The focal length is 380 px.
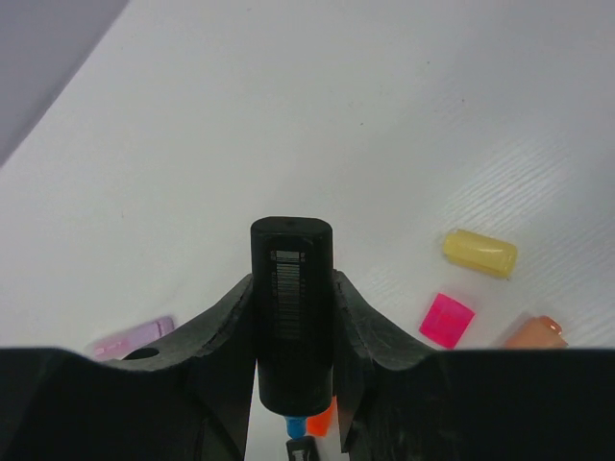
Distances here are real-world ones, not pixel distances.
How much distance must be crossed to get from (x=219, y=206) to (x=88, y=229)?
17.7 centimetres

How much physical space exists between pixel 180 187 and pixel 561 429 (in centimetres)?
37.6

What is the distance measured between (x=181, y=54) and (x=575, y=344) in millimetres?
417

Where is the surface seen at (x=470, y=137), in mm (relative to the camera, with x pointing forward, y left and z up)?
(269, -115, 68)

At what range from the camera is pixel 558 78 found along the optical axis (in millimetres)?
250

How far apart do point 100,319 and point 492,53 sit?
43.6cm

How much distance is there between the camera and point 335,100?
0.313 metres

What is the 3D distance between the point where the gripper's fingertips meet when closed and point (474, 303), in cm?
16.5

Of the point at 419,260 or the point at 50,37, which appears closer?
the point at 419,260

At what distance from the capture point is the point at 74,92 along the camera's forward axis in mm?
445

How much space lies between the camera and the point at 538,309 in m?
0.244

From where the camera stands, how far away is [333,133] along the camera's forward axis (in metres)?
0.311

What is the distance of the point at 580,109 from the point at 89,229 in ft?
1.512

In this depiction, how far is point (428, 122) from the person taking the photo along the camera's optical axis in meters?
0.282

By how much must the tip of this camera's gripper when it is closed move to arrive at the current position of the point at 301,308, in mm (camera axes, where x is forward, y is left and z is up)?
(-29, -3, -5)

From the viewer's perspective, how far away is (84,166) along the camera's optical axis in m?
0.429

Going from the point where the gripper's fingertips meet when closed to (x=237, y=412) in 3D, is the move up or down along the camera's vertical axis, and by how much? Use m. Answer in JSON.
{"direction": "down", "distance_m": 0.032}

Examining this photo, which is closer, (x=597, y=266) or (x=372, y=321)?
(x=372, y=321)

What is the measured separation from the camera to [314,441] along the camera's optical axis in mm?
296

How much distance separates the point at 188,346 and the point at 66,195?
444 mm

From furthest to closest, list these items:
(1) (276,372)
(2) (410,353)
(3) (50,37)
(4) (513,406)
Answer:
(3) (50,37), (1) (276,372), (2) (410,353), (4) (513,406)

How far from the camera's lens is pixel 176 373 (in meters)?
0.061

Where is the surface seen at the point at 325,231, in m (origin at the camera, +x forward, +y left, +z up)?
(0.109, -0.005, 0.000)

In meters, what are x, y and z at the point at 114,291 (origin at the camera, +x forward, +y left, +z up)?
(0.396, 0.204, -0.061)

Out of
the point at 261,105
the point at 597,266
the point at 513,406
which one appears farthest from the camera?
the point at 261,105

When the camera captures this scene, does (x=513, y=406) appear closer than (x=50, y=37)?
Yes

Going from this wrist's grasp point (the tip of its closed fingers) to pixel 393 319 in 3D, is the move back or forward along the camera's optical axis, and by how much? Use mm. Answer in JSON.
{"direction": "forward", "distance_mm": 132}
